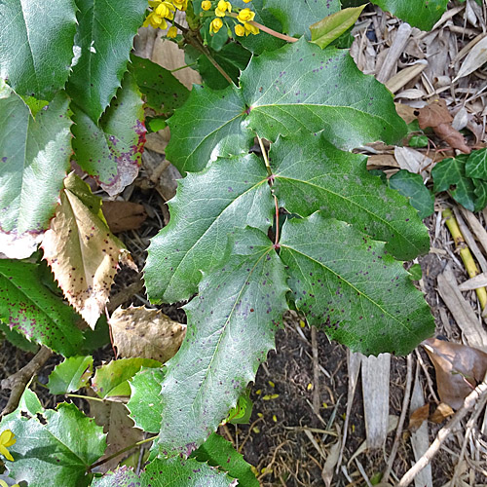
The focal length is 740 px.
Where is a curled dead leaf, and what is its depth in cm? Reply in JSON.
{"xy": [145, 333], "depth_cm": 27.2}
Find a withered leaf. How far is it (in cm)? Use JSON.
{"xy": [83, 249], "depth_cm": 25.9}
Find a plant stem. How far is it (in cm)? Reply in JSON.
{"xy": [266, 29], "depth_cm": 23.8}
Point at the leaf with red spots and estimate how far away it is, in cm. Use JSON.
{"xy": [222, 341], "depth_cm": 21.8}
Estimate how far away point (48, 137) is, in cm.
24.2
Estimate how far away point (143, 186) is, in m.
0.338
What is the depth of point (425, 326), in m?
0.226
